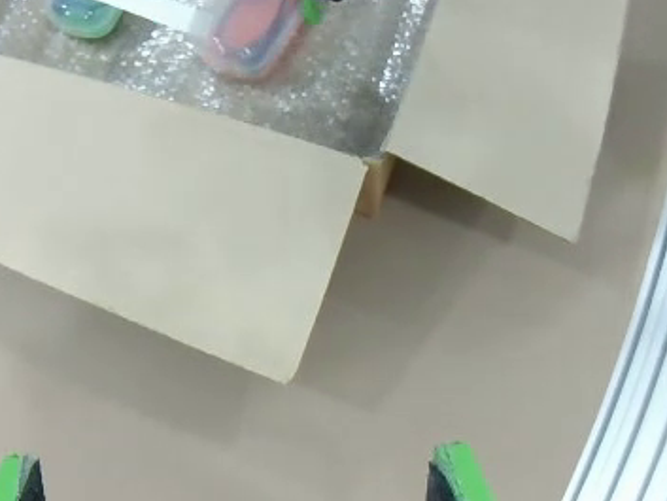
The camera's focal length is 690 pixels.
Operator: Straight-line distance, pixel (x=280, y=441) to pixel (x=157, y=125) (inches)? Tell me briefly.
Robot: ~8.2 inches
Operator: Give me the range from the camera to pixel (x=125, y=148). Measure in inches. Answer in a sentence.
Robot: That's 14.8 inches.
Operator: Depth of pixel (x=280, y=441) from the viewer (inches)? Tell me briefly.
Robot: Roughly 16.7 inches.
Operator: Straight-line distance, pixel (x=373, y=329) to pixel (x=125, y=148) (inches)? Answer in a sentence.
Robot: They're about 7.5 inches apart.
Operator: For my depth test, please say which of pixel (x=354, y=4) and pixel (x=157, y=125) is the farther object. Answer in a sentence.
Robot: Pixel (x=354, y=4) lies farther out.
